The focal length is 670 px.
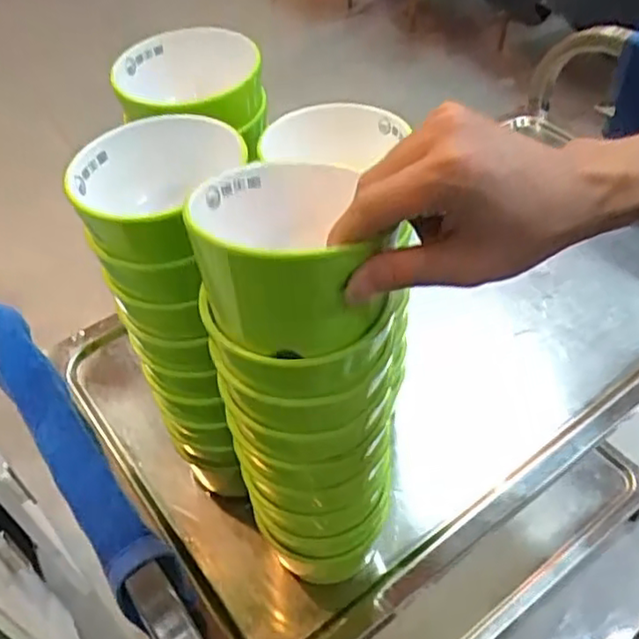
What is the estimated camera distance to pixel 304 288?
31.9 centimetres

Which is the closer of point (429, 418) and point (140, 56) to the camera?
point (140, 56)

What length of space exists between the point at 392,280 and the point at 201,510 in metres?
0.384

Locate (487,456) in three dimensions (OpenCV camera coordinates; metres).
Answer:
(0.193, 0.158, 0.778)

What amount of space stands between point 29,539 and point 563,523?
2.742 feet

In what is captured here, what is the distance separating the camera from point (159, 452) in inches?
26.09

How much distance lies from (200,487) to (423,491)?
0.264 metres

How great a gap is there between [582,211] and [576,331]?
0.473m

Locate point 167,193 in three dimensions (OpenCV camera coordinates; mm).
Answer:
(-104, -86, 460)

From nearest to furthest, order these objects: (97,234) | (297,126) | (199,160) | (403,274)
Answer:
1. (403,274)
2. (97,234)
3. (199,160)
4. (297,126)

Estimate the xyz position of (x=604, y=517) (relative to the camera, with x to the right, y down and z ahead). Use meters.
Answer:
(0.481, 0.335, 1.140)

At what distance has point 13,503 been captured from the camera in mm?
913

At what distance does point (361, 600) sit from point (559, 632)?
849 mm

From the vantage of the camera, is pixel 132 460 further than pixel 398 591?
Yes

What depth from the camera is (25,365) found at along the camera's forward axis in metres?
0.547

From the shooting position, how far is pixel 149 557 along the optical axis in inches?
17.43

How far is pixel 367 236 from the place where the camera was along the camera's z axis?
30.7 centimetres

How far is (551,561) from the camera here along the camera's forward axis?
1107 millimetres

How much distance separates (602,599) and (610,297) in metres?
0.775

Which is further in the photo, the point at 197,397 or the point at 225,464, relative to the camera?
the point at 225,464

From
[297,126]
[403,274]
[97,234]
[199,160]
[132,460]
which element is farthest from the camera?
[132,460]

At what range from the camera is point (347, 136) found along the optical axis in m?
0.538

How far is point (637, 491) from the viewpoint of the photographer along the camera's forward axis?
45.43 inches
